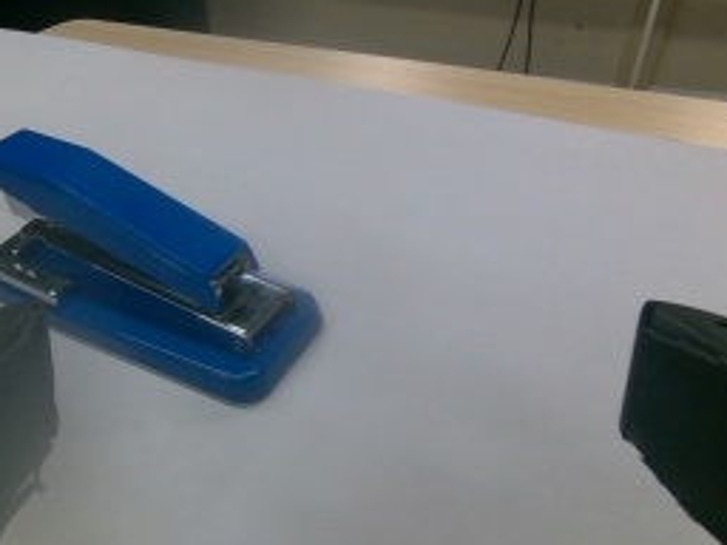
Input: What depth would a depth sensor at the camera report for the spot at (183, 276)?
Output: 0.189 m
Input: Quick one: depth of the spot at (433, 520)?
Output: 0.163 m
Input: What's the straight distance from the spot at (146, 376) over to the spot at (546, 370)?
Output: 0.130 m
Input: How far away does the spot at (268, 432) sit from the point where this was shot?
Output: 0.183 m
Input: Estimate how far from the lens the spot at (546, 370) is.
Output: 0.203 m
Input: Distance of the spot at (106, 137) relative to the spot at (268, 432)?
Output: 0.232 m
